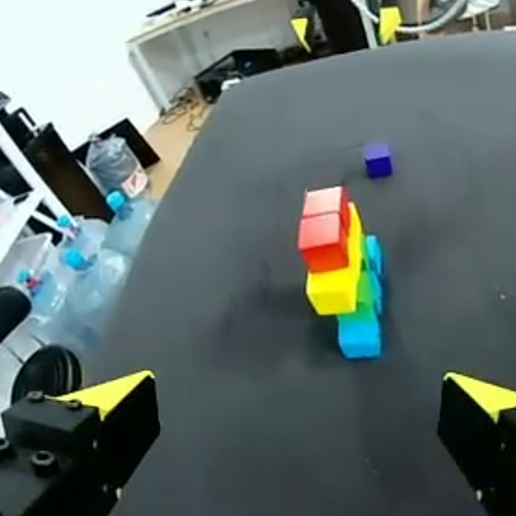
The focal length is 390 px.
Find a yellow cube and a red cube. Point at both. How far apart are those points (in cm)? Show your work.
Yellow cube: pixel (334, 291), depth ≈ 27.8 cm
Red cube: pixel (321, 231), depth ≈ 27.6 cm
Difference across the image ≈ 4.4 cm
Depth difference = 27.8 - 27.6 = 0.2 cm
Total distance = √(difference across the image² + depth difference²) = √(4.4² + 0.2²) = 4.4 cm
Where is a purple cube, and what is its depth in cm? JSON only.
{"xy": [379, 166], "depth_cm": 46.6}
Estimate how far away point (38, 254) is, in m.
1.383
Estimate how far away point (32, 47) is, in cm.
177.7
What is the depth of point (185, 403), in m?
0.347
